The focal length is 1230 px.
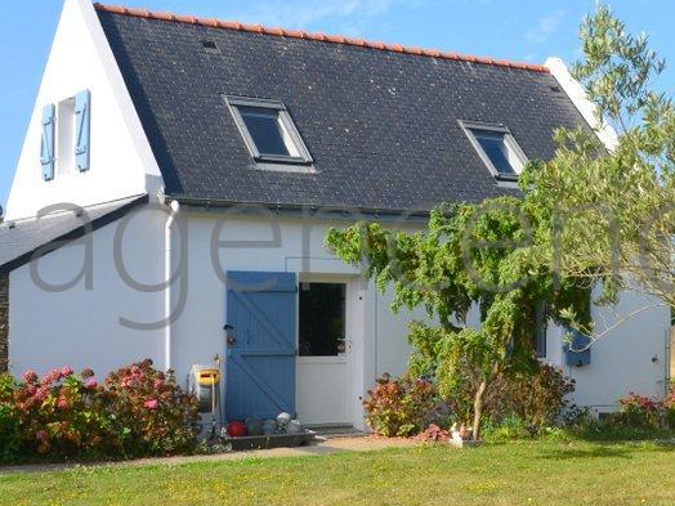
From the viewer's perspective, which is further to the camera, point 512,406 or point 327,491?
point 512,406

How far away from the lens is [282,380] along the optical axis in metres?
16.9

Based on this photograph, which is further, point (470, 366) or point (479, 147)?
point (479, 147)

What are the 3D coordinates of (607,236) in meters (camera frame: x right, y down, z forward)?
(1.49, -0.09, 6.71)

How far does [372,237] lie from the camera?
15.4 m

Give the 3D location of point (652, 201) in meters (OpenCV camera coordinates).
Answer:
(1.67, -0.28, 6.44)

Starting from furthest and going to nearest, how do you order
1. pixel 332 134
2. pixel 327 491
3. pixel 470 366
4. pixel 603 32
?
1. pixel 332 134
2. pixel 470 366
3. pixel 327 491
4. pixel 603 32

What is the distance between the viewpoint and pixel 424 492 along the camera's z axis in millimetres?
12128

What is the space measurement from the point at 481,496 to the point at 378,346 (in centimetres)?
566

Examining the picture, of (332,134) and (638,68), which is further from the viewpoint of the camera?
(332,134)

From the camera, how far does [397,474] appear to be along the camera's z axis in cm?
1336

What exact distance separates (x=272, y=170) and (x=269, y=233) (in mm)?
977

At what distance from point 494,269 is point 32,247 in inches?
228

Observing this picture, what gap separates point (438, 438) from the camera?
16248 millimetres

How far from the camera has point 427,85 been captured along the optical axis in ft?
67.0

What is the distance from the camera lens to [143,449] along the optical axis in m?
15.5

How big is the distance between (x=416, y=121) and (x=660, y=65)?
1262cm

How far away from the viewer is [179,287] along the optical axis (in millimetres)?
16437

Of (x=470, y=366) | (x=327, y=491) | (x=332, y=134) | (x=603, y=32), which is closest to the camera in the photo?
(x=603, y=32)

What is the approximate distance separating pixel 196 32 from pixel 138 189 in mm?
3587

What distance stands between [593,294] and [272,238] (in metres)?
4.57

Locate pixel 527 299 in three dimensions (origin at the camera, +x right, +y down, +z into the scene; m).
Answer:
(2.34, 0.57, 15.10)

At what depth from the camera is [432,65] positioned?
2100 centimetres
